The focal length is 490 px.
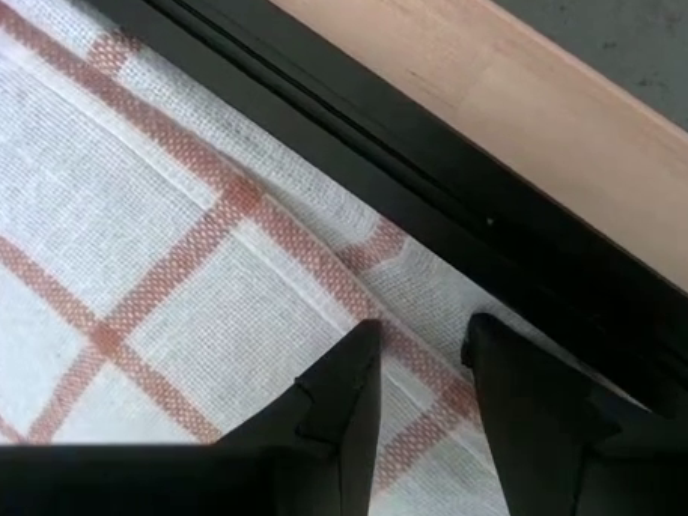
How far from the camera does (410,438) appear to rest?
4.30 inches

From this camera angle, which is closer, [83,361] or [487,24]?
[487,24]

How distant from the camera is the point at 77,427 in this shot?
0.13 metres

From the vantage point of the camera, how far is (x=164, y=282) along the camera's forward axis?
118 millimetres

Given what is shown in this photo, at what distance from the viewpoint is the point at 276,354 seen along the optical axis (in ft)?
0.37

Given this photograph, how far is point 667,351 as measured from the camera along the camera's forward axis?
0.09 m

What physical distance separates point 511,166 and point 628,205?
0.077 ft

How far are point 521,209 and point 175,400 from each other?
9.4cm

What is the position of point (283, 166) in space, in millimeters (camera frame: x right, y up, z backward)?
(-13, 20, -106)

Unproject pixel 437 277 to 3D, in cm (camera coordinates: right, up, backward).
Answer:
(2.0, -0.4, -10.1)

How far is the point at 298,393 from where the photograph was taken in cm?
7.1

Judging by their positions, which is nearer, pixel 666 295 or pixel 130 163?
pixel 666 295

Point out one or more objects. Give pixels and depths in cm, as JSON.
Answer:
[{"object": "black frame rail", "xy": [511, 214], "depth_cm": 9.1}]

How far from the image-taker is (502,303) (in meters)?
0.10

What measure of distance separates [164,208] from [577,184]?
89mm

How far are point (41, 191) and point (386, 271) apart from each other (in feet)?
0.28

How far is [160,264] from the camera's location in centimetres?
11.8
